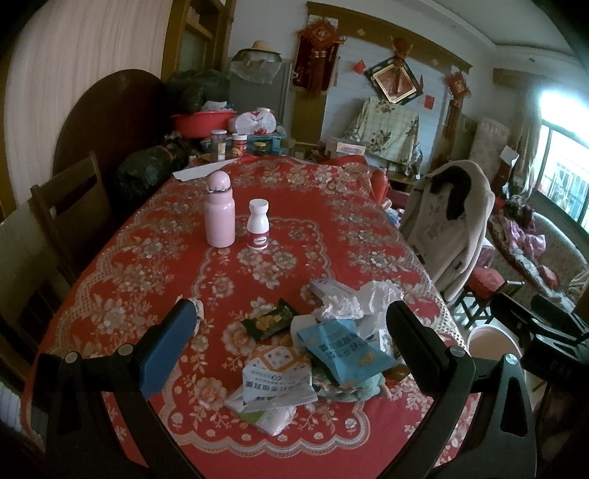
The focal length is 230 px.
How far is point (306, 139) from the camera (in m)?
2.696
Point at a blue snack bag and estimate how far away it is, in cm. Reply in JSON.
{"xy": [352, 361], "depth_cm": 24.3}
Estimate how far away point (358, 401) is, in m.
0.251
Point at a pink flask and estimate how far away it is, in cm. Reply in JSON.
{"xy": [219, 206], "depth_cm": 44.5}
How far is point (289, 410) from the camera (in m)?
0.220
